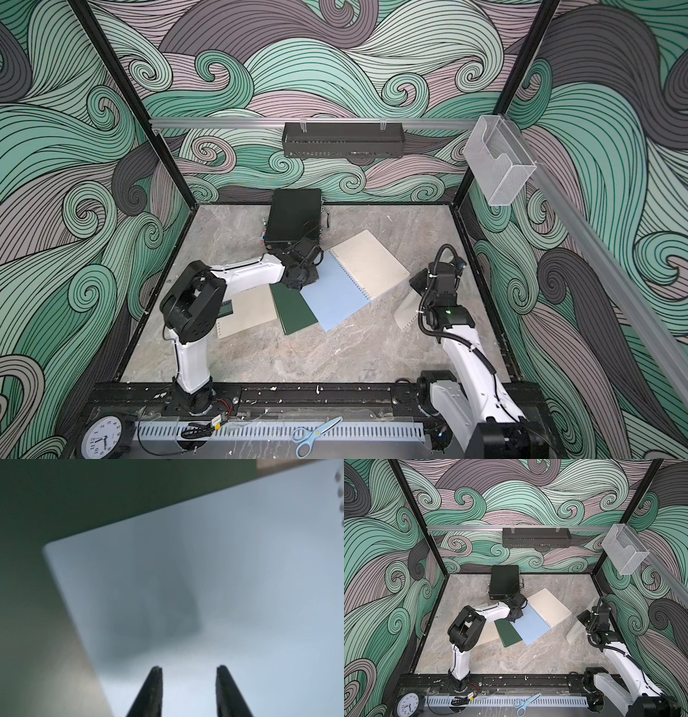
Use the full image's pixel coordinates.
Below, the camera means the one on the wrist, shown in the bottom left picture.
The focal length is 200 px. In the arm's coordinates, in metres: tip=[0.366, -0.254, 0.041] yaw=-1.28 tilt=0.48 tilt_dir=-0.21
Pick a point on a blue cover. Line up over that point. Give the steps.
Blue cover: pixel (245, 581)
Spot straight below the gripper: (181, 652)
Gap right in the image ≈ 0.040 m
Gap up in the image ≈ 0.037 m
Image right, in the arm's axes = (cos(yaw), sin(yaw)) = (cos(-1.28), sin(-1.28)) = (0.287, -0.958)
Image up, in the arm's axes = (-sin(yaw), cos(yaw)) = (0.958, 0.287)
Move = gap right × image right + gap up × image up = 0.040 × (0.287, -0.958) + 0.037 × (0.958, 0.287) = (0.047, -0.028) m
Target = tip + move = (0.366, -0.254) + (0.047, -0.028) = (0.413, -0.282) m
Distance to move = √(0.047² + (-0.028)²) = 0.055 m
Lined up before moving (within 0.02 m)? 0.055 ≥ 0.02, so no
